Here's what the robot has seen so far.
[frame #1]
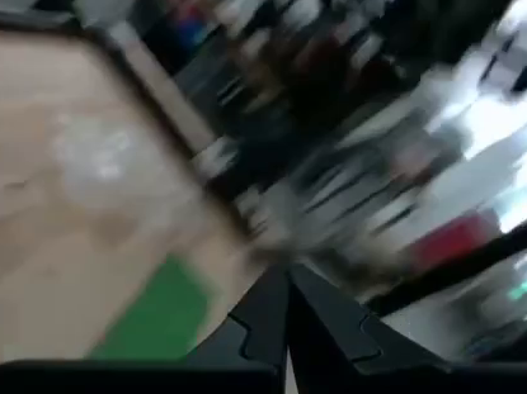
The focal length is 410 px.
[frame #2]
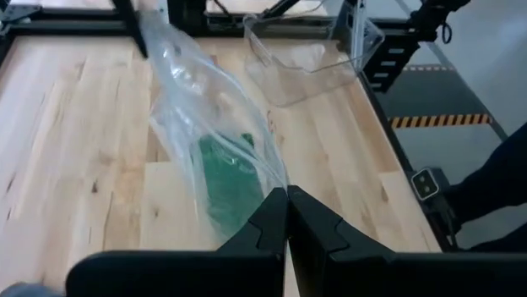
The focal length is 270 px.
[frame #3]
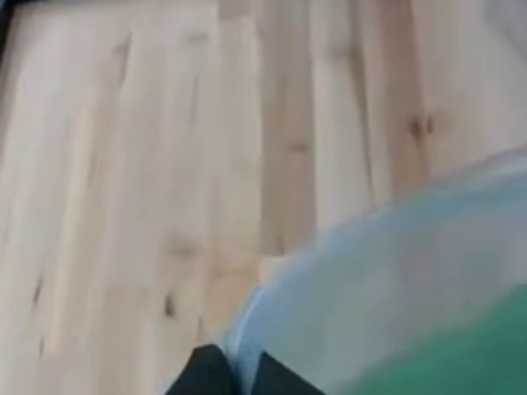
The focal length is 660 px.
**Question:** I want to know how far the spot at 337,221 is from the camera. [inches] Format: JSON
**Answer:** {"answer_in": 20.3}

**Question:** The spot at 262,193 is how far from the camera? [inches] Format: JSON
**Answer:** {"answer_in": 21.2}

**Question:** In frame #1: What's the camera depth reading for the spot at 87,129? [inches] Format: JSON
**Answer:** {"answer_in": 21.1}

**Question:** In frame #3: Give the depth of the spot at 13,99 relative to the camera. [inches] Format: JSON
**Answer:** {"answer_in": 25.2}

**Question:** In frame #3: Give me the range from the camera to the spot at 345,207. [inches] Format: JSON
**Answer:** {"answer_in": 20.5}

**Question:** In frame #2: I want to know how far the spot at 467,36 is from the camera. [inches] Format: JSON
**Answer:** {"answer_in": 94.5}

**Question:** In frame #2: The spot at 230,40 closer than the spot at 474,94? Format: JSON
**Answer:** {"answer": true}

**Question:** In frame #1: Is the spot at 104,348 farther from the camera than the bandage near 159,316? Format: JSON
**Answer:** {"answer": false}

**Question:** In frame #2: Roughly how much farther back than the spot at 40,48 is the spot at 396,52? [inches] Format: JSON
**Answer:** {"answer_in": 8.4}

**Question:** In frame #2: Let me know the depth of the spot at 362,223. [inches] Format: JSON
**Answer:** {"answer_in": 17.0}

